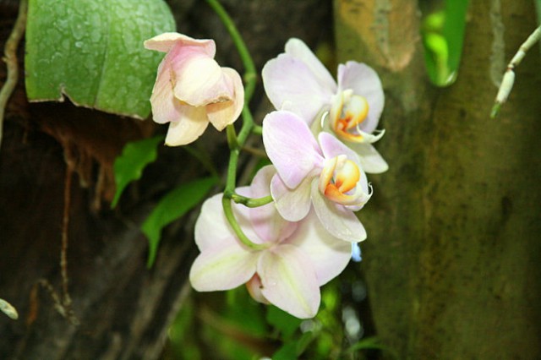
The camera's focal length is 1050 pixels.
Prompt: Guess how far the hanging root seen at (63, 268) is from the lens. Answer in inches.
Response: Maybe 28.5 in.

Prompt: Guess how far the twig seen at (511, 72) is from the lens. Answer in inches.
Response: Maybe 20.7 in.

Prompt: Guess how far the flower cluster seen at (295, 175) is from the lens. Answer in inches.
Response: Maybe 21.5 in.

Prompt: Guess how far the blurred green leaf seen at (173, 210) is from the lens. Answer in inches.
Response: Maybe 28.6 in.

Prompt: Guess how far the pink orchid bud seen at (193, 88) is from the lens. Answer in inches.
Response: Maybe 21.3 in.

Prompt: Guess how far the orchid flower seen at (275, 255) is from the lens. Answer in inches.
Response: Maybe 23.2 in.

